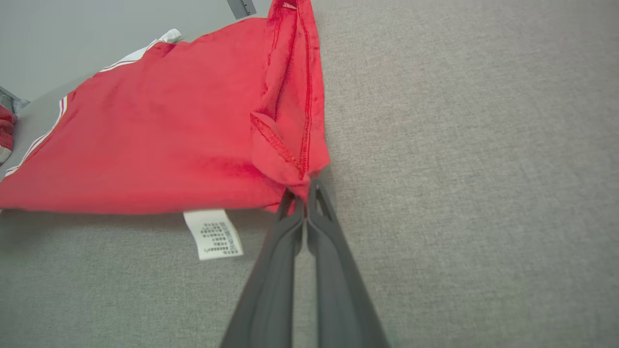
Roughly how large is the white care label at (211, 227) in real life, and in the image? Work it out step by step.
Physical size ≈ 3.0 cm
Edges: (205, 210), (222, 257)
Size in the image = sqrt((222 - 205)^2 + (257 - 210)^2) = 50 px
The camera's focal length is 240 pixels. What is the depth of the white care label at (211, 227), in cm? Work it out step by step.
Depth = focal length * physical size / size in the image = 240 * 3.0 / 50 = 14.4 cm
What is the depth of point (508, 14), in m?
0.215
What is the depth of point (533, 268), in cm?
11.8
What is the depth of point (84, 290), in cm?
18.3
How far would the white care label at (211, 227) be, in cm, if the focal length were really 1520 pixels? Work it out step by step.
Depth = focal length * physical size / size in the image = 1520 * 3.0 / 50 = 91.2 cm
